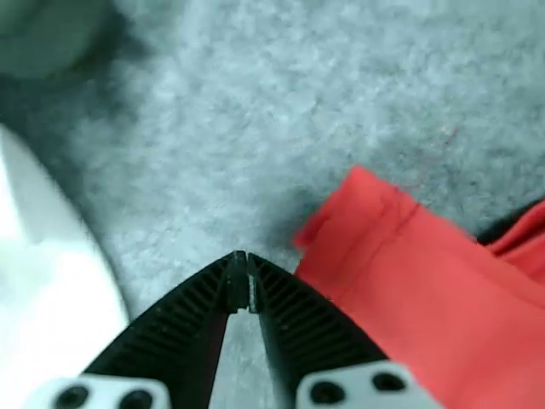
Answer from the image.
<question>Do you think pixel <295, 265> or pixel <513, 19> is closer to the camera?</question>
<answer>Pixel <513, 19> sits closer.</answer>
<question>How far does pixel <345, 328> lie from the point of view of this shot?</question>
<answer>Around 9.2 centimeters.</answer>
<question>How far away does pixel <436, 67> sit from the point where this was shot?</question>
<answer>Roughly 11.0 centimeters.</answer>
<question>the depth at pixel <219, 214>?</question>
<answer>13.4 centimeters.</answer>
<question>How far is it from pixel <436, 67> over to pixel <448, 302>?</question>
<answer>About 8.4 centimeters.</answer>
<question>For this image, is pixel <448, 302> less than 10 centimeters away from the camera? (Y/N)</question>
<answer>N</answer>
<question>distance from camera to pixel <306, 220>?</question>
<answer>I'd say 13.4 centimeters.</answer>
